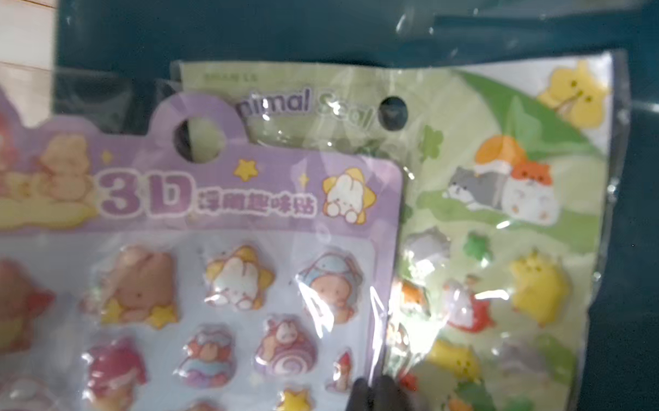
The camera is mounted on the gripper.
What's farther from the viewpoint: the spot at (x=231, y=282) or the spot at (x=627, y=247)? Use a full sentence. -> Between the spot at (x=231, y=282) and the spot at (x=627, y=247), the object deeper in the scene is the spot at (x=231, y=282).
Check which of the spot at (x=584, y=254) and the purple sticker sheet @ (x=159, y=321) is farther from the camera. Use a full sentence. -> Between the spot at (x=584, y=254) and the purple sticker sheet @ (x=159, y=321), the more distant from the lens is the purple sticker sheet @ (x=159, y=321).
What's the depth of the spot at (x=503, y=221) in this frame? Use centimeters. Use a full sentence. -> The camera sees the spot at (x=503, y=221) at a depth of 7.5 cm.
